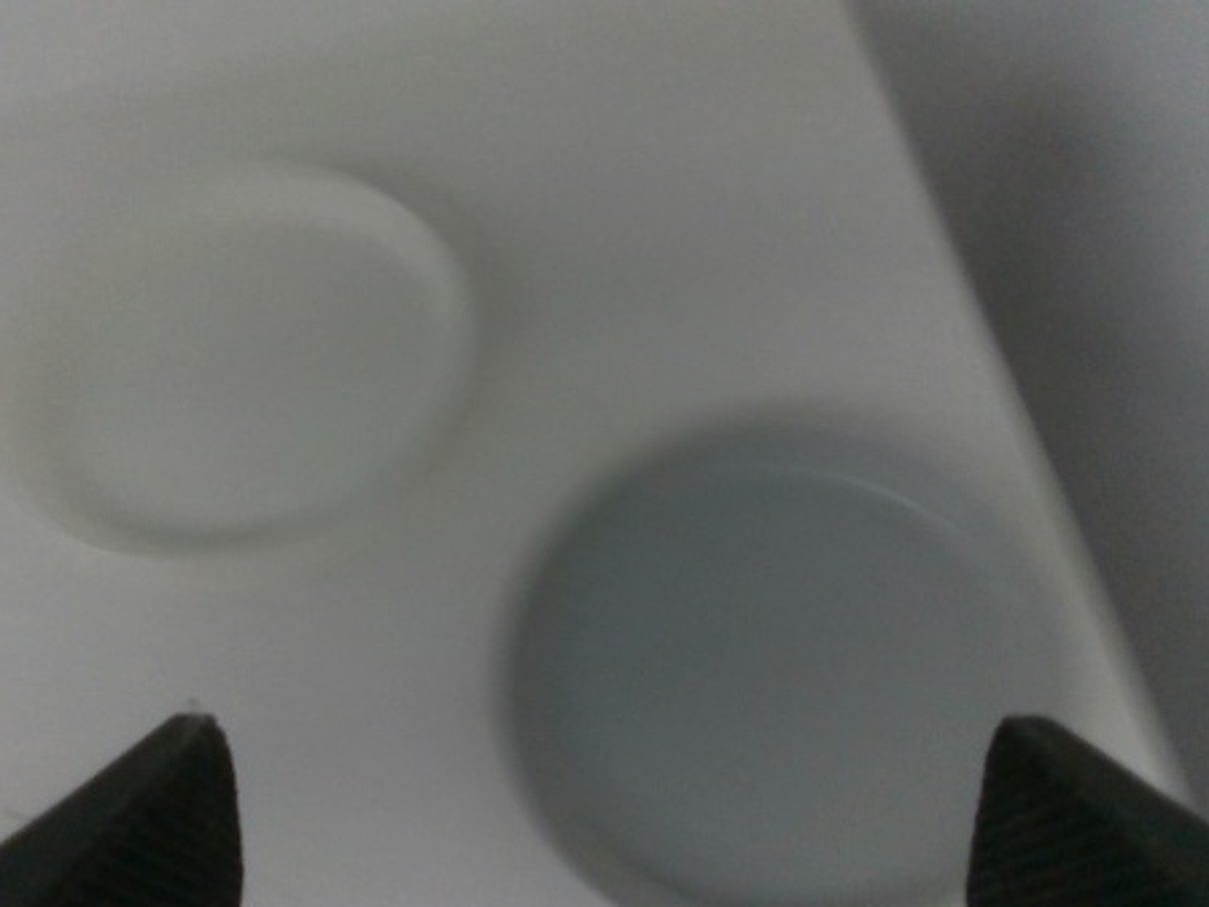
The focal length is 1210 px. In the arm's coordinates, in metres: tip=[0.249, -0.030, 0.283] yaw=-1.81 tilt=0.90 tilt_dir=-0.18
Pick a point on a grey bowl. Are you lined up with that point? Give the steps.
Grey bowl: pixel (779, 671)
Spot straight below the gripper: below the image
Error right in the image ~ 0.057 m
Error up in the image ~ 0.129 m
Image right, in the arm's axes = (cos(yaw), sin(yaw)) = (cos(-1.81), sin(-1.81)) = (-0.237, -0.972)
Image up, in the arm's axes = (-sin(yaw), cos(yaw)) = (0.972, -0.237)
Move = error right * image right + error up * image up = 0.057 * (-0.237, -0.972) + 0.129 * (0.972, -0.237) = (0.112, -0.086) m
New position = tip + move = (0.249, -0.030) + (0.112, -0.086) = (0.361, -0.116) m
Distance to move = sqrt(0.112**2 + (-0.086)**2) = 0.141 m
Lined up (within 0.02 m)? 0.141 >= 0.02, so no
